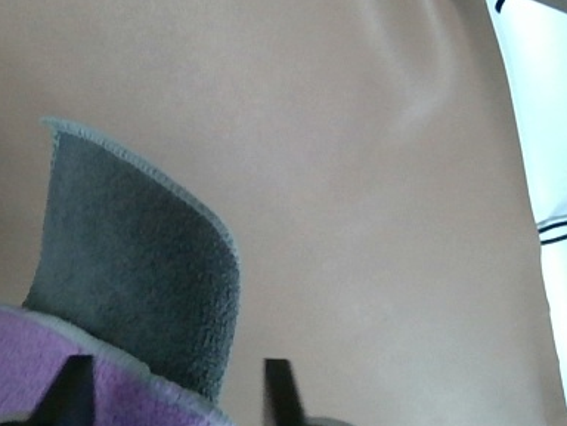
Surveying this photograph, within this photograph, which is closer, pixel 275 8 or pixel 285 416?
pixel 285 416

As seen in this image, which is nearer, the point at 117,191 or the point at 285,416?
the point at 285,416

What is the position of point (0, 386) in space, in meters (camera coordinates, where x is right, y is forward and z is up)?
(-0.098, 0.190, -0.061)

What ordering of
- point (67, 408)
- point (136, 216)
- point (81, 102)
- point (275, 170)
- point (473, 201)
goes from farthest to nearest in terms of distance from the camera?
point (473, 201) → point (275, 170) → point (81, 102) → point (136, 216) → point (67, 408)

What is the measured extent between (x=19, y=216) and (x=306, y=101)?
0.269 metres

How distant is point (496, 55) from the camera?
58.6cm

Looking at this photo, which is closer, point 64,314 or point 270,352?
point 64,314

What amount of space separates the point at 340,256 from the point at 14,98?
0.395 meters

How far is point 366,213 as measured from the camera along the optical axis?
0.641 m

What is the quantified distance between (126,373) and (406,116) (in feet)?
1.498

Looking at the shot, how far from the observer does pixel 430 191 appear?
66.5 cm

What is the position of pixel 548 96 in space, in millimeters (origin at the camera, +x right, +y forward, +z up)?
(287, 658, 128)

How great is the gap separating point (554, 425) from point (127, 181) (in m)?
1.298

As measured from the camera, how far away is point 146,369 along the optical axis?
0.635ft

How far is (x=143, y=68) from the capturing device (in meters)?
0.433

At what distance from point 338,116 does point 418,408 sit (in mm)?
610

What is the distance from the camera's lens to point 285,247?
0.616 meters

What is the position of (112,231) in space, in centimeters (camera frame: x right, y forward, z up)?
(-6.4, 21.1, -0.7)

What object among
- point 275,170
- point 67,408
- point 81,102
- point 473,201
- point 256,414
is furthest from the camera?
point 256,414

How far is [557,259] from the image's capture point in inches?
34.46

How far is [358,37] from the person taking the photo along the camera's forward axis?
1.649ft

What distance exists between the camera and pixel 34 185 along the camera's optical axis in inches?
17.65
